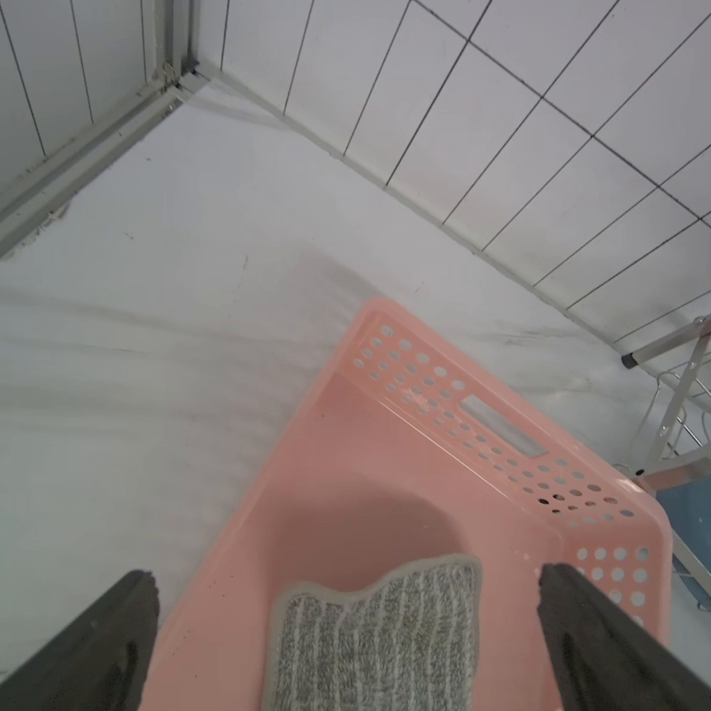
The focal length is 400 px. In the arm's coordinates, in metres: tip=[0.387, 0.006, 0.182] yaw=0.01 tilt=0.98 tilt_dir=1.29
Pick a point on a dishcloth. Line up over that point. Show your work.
Dishcloth: pixel (376, 647)
Spot straight below the gripper: (218, 569)
Gap right in the image ≈ 0.092 m
Gap up in the image ≈ -0.039 m
Image right, in the arm's axes = (cos(yaw), sin(yaw)) = (cos(0.01), sin(0.01)) = (1.000, 0.010)
Image up, in the arm's axes = (-sin(yaw), cos(yaw)) = (-0.010, 1.000)
Move = gap right · image right + gap up · image up = 0.092 · (1.000, 0.010) + (-0.039) · (-0.010, 1.000) = (0.092, -0.038) m
New position = tip + move = (0.387, 0.006) + (0.092, -0.038) = (0.479, -0.032) m
Distance to move = √(0.092² + (-0.038)²) = 0.100 m
Lined up before the move (within 0.02 m)? 0.100 ≥ 0.02, so no
